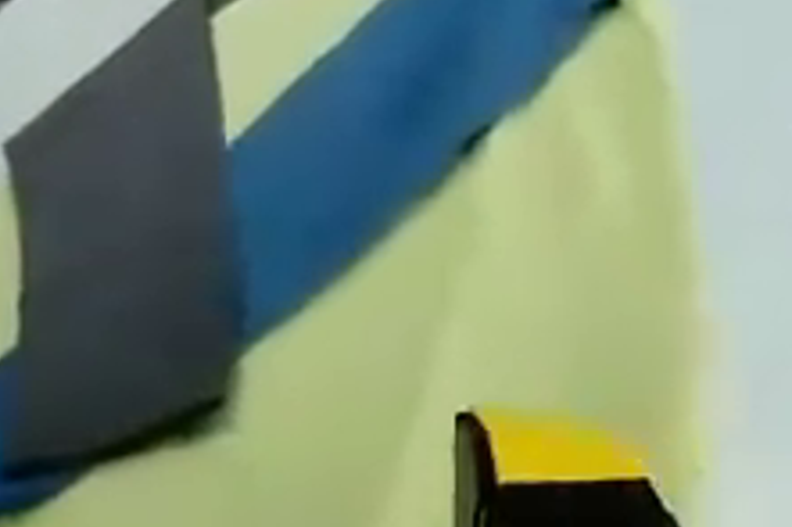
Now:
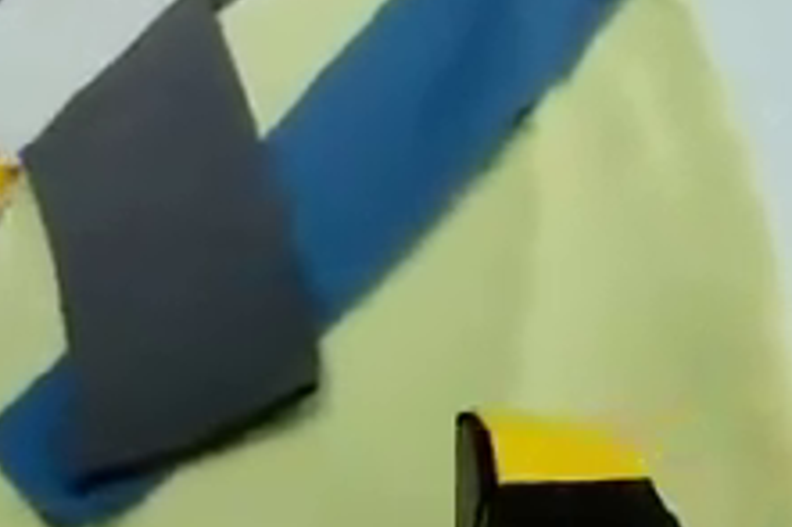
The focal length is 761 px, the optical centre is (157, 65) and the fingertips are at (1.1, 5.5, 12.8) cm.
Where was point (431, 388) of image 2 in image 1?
[342, 412]
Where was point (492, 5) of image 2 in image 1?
[462, 25]
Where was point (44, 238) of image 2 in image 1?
[14, 231]
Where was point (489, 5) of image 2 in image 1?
[459, 24]
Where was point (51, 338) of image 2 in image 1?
[3, 332]
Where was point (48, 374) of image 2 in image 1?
out of view
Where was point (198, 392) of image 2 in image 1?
[129, 393]
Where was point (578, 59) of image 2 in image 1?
[540, 83]
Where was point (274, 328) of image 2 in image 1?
[207, 336]
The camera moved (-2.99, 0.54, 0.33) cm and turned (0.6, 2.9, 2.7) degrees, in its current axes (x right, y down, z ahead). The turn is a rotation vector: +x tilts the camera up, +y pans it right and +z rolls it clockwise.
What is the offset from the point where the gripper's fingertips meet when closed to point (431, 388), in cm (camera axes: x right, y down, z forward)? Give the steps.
In image 1: (342, 412)
Lens distortion: too large to triangulate
Depth by eye ≈ 17.8 cm
Right of the camera ≈ 7.2 cm
Down from the camera ≈ 8.5 cm
Offset = (right, down, depth) - fingertips = (7.2, 8.5, 17.8) - (1.1, 5.5, 12.8) = (6.1, 3.0, 5.0) cm
Between the fingers? no
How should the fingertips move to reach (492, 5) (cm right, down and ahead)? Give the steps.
In image 1: (462, 25)
Lens distortion: too large to triangulate
Depth by eye ≈ 30.2 cm
Right of the camera ≈ 14.3 cm
Down from the camera ≈ -2.6 cm
Offset = (right, down, depth) - fingertips = (14.3, -2.6, 30.2) - (1.1, 5.5, 12.8) = (13.2, -8.1, 17.4) cm
Between the fingers? no
